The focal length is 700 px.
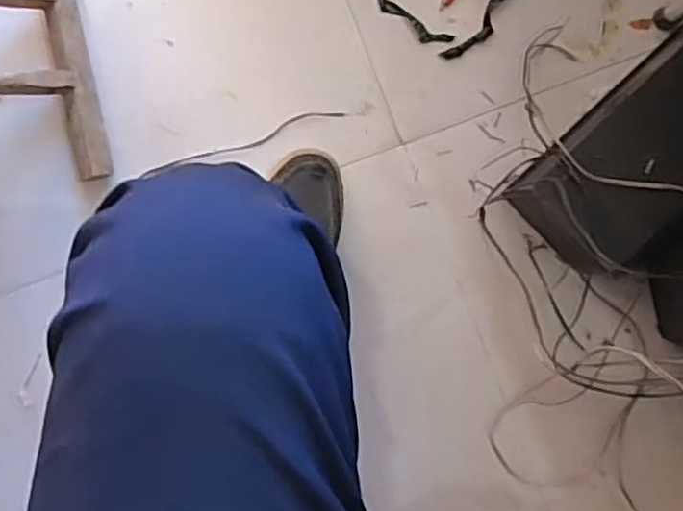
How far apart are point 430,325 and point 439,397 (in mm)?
76

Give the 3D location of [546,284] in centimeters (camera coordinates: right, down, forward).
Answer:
(21.5, 2.5, 76.1)

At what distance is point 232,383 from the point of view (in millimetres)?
297

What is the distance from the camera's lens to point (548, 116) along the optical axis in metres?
0.73

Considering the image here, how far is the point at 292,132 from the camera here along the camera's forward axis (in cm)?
76.8

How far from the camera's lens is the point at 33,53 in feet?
2.35

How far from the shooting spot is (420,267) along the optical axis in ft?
2.57

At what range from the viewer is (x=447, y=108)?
0.76 meters

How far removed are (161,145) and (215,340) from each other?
515 mm

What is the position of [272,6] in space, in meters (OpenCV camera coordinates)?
(-0.078, -0.282, 0.753)

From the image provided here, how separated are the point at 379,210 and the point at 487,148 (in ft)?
0.44

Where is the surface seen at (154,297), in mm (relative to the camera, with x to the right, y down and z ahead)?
(-76, 15, 289)

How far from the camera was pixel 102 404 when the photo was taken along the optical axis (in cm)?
29.7

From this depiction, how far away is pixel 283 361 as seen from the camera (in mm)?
307

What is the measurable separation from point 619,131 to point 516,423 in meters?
0.33

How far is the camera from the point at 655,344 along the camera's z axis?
78.2 cm

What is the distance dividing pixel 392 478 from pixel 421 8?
0.51 m

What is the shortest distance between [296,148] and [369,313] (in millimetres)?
198
